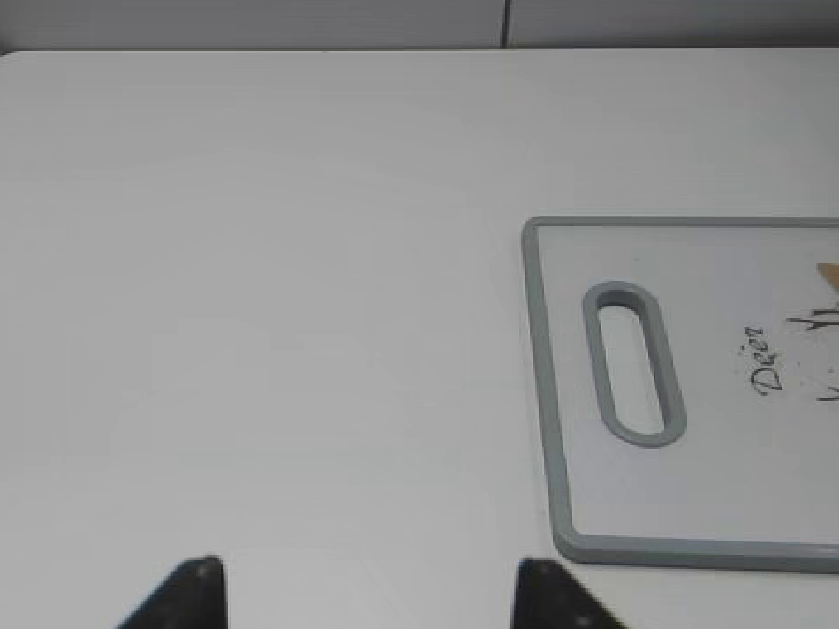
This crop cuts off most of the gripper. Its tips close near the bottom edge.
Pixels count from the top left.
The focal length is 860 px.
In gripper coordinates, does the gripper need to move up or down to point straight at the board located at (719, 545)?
down
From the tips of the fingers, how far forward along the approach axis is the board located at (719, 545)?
roughly 220 millimeters
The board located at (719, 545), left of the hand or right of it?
right
